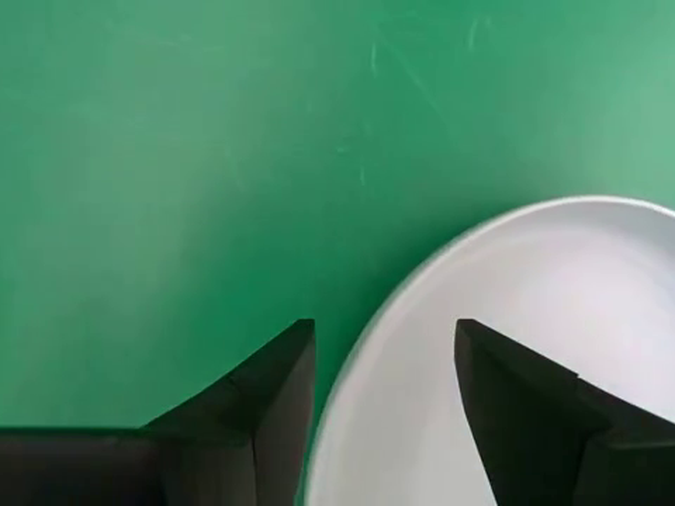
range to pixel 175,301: 13.3 cm
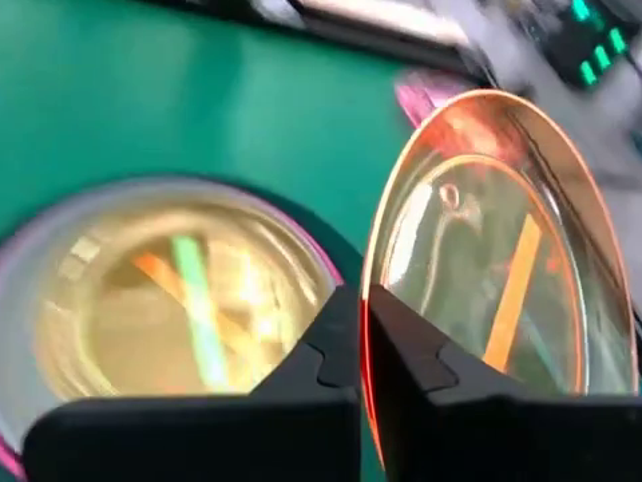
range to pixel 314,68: 48.4 cm
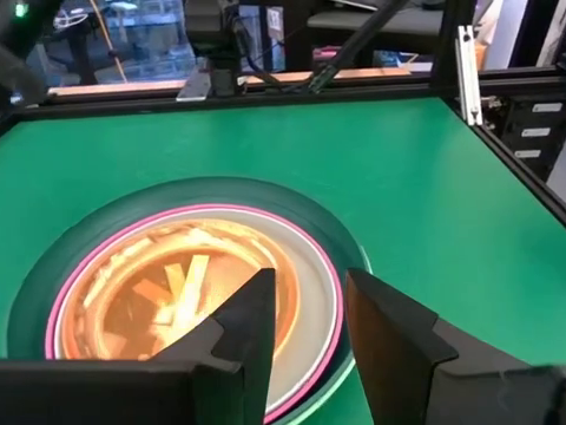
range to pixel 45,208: 42.2 cm
